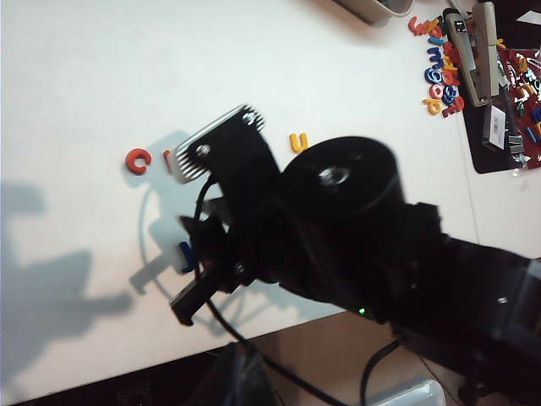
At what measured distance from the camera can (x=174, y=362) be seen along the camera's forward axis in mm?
396

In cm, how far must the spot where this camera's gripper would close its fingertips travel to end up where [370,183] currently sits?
10.6

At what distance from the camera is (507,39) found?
72.2cm

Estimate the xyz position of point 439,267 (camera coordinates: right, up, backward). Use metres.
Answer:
(0.086, -0.034, -0.205)

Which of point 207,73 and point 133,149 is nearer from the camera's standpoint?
point 133,149

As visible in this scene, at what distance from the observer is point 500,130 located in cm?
65.4

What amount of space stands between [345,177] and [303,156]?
0.032 m

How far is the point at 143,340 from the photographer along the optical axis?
36.8 centimetres

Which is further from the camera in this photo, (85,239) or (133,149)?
(133,149)

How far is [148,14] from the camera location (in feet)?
1.354

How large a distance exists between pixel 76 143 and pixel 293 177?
263 mm

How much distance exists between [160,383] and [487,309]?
0.346 metres

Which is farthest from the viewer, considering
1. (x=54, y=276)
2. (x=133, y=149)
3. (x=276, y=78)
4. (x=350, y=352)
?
(x=350, y=352)

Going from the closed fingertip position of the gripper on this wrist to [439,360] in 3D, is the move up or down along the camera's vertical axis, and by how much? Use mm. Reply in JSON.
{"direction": "down", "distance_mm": 39}

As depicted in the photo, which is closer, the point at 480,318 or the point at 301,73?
the point at 480,318

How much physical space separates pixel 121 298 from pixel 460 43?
0.638 m

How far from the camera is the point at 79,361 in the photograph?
341 mm

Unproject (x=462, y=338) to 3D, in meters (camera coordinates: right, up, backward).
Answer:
(0.084, -0.061, -0.175)

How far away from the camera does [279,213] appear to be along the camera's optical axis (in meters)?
0.267

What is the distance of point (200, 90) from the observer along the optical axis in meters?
0.429

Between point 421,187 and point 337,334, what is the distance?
0.806m

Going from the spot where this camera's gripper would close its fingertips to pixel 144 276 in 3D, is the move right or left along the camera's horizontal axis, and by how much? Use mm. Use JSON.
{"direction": "left", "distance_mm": 121}

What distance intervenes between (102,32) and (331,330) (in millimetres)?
1085

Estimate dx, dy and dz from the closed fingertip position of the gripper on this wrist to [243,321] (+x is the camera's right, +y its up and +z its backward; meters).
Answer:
(-0.028, -0.089, -0.321)

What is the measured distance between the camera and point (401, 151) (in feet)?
1.846

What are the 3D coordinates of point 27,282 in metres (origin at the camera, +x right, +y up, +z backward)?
(-0.215, -0.067, -0.332)

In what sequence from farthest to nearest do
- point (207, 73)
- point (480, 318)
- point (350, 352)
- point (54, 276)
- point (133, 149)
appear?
1. point (350, 352)
2. point (207, 73)
3. point (133, 149)
4. point (54, 276)
5. point (480, 318)
